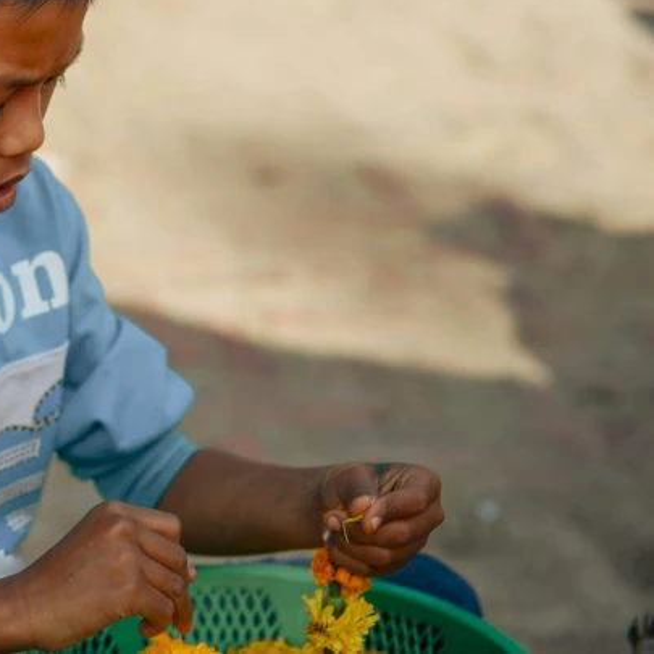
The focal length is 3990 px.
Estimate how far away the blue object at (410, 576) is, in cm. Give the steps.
Endpoints: (266, 559), (482, 613)
Actual span ~ 12.0 cm
Span in pixels = sqrt((482 - 266)**2 + (613 - 559)**2) = 223 px
Distance from the camera = focal length * actual span / span in pixels = 3990 * 12.0 / 223 = 214.7 cm
